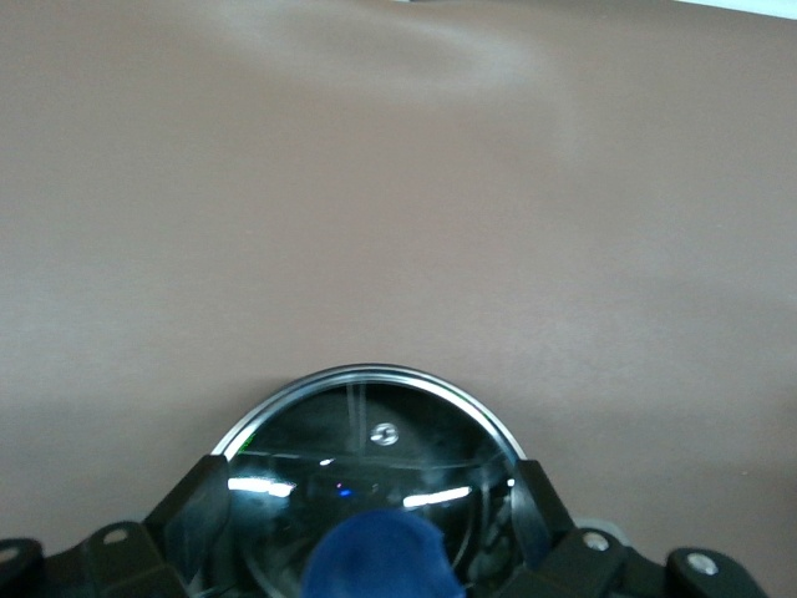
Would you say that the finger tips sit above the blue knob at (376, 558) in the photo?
Yes
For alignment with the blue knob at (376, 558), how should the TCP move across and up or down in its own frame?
0.1 cm to the right; 3.3 cm down
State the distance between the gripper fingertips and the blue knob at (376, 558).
Around 3.4 cm
